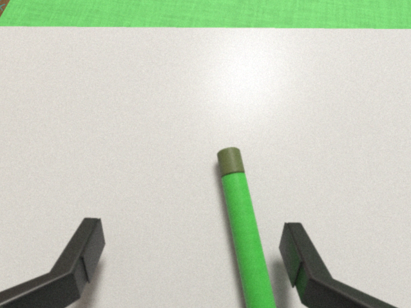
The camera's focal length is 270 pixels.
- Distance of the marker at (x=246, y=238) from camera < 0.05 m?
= no
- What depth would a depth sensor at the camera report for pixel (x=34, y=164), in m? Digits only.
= 0.146
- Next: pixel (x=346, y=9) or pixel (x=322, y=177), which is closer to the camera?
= pixel (x=322, y=177)
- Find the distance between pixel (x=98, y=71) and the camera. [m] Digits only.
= 0.166
